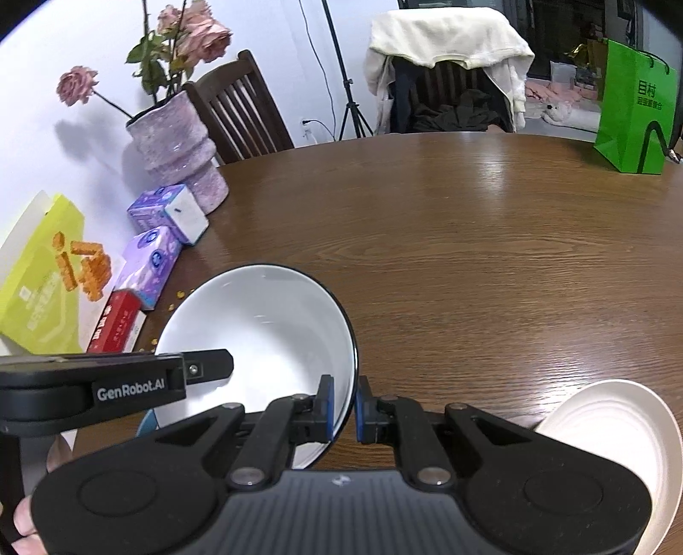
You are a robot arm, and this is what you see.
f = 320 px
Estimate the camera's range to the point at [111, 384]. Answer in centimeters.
9
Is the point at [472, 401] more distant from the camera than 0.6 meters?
Nope.
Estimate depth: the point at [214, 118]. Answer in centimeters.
69
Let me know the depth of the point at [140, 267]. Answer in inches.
17
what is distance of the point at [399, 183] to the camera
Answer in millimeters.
497
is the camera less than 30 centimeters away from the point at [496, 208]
Nope.
